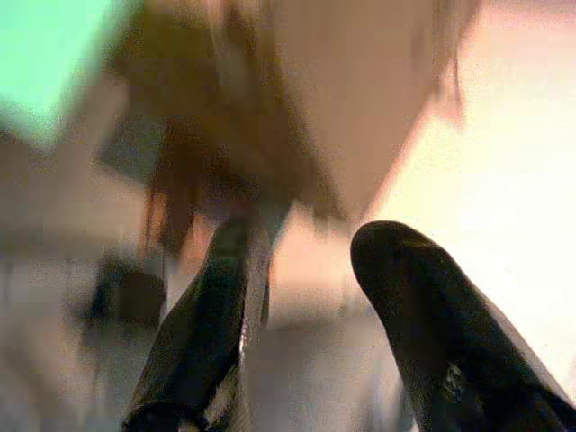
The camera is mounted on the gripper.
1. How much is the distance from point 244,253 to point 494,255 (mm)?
approx. 631 mm
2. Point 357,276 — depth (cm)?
approx. 10.3 cm
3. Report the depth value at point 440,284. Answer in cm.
approx. 6.8 cm
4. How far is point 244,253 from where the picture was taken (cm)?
approx. 7.6 cm
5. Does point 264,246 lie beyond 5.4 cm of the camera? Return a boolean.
true
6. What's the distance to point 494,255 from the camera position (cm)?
approx. 59.7 cm
